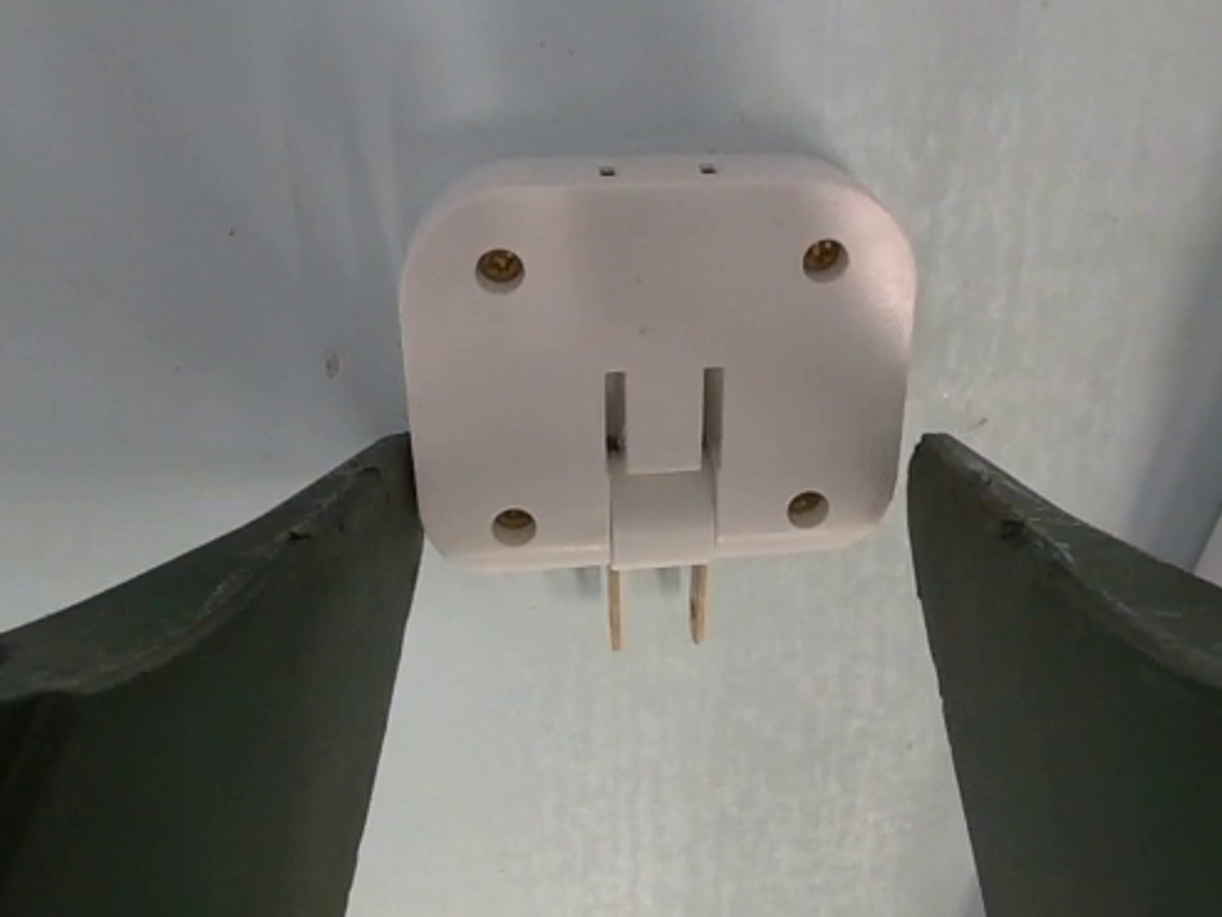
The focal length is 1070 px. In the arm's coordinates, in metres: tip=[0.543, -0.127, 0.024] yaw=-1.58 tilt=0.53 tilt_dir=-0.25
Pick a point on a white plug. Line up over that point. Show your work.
White plug: at (655, 303)
Where the gripper would land: (663, 459)
Error right in the picture ≈ -0.002 m
Error up in the picture ≈ 0.027 m
Picture right, in the arm's axes = (cos(yaw), sin(yaw)) = (cos(-1.58), sin(-1.58)) = (-0.009, -1.000)
Picture up, in the arm's axes = (-sin(yaw), cos(yaw)) = (1.000, -0.009)
Move = error right × picture right + error up × picture up = -0.002 × (-0.009, -1.000) + 0.027 × (1.000, -0.009) = (0.027, 0.002) m
Target = tip + move = (0.543, -0.127) + (0.027, 0.002) = (0.570, -0.125) m
Length of the move = √(0.027² + 0.002²) = 0.027 m
Lined up to begin with (within 0.02 m)? 0.027 ≥ 0.02, so no
